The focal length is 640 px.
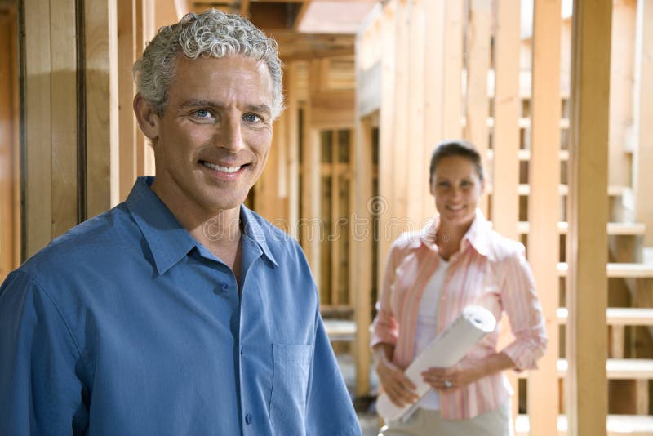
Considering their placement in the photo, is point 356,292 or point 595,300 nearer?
point 595,300

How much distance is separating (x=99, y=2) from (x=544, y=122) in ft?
6.01

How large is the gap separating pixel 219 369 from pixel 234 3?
4.14 meters

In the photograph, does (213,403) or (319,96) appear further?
(319,96)

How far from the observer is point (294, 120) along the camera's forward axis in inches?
291

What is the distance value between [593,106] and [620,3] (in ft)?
8.59

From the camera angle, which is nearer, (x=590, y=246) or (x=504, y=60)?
(x=590, y=246)

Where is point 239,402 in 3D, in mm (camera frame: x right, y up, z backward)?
(-150, -318, -1105)

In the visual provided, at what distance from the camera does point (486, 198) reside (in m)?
3.87

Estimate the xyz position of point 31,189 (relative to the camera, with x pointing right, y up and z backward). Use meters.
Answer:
(-0.68, 0.06, -1.47)

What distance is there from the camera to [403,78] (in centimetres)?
418

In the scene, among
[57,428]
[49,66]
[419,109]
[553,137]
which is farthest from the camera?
[419,109]

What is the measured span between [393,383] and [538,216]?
96 centimetres

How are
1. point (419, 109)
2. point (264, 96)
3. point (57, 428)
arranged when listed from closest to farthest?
point (57, 428) < point (264, 96) < point (419, 109)

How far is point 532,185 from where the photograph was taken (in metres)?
2.67

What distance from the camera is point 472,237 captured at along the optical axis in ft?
7.58

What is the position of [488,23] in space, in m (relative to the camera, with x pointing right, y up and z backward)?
(0.84, 1.00, -3.31)

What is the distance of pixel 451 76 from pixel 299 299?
7.99 feet

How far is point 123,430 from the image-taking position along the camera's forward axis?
39.3 inches

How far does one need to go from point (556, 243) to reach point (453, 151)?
2.09 ft

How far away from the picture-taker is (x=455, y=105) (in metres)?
3.45

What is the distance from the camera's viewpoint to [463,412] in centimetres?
218

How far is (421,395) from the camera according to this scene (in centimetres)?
223
